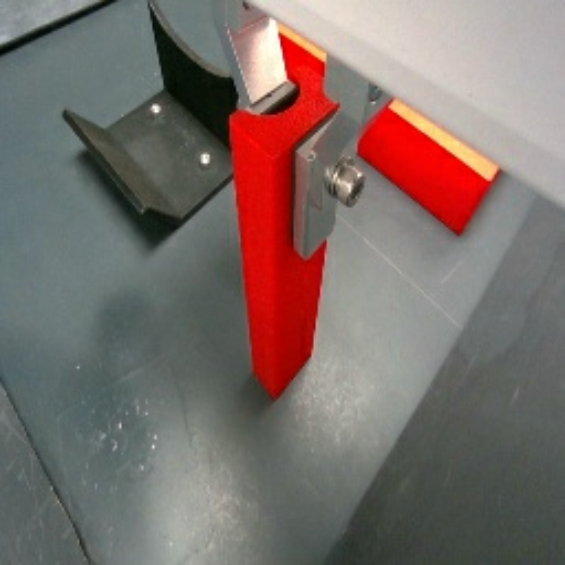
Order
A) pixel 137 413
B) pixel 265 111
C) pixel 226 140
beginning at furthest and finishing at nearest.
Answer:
1. pixel 226 140
2. pixel 137 413
3. pixel 265 111

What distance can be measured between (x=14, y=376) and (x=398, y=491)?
25.3cm

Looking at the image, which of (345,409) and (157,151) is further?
(157,151)

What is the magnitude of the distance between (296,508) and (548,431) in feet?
0.441

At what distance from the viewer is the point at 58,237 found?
11.09 inches

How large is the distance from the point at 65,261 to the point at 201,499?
179 mm

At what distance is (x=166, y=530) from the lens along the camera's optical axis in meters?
0.197

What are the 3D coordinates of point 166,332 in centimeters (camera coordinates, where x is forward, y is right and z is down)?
(24.9, -7.9, 2.7)

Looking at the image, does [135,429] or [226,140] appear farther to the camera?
[226,140]

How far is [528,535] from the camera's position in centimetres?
14.2

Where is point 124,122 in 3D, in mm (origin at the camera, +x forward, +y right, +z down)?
(333, -147, -117)

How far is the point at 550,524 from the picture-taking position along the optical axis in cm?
14.1

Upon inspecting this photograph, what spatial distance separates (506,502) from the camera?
155 millimetres

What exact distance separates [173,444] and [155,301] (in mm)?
83

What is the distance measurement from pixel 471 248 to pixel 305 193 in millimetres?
215

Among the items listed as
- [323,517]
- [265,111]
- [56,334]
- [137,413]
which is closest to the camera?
[265,111]

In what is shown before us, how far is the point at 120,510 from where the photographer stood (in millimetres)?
201

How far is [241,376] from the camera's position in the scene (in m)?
0.238

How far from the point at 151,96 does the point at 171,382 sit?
24.5cm

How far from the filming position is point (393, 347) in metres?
0.249

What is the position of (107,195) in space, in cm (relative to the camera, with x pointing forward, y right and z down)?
(30.3, -14.9, -5.8)

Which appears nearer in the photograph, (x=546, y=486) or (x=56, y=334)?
(x=546, y=486)

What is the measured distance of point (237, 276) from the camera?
0.889 ft
